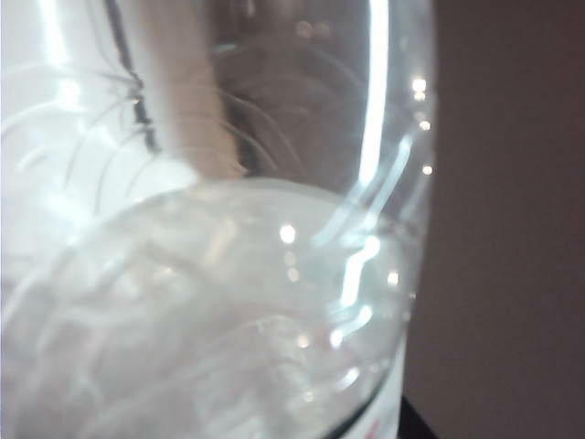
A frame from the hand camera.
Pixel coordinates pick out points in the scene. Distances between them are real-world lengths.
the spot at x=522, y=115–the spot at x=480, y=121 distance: 0.03 meters.
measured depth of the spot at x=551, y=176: 0.31 meters.
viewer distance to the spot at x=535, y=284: 0.32 meters.
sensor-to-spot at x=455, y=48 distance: 0.33 meters.
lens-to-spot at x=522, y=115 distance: 0.32 meters.
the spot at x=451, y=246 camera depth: 0.34 meters.
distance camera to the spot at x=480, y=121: 0.33 meters.
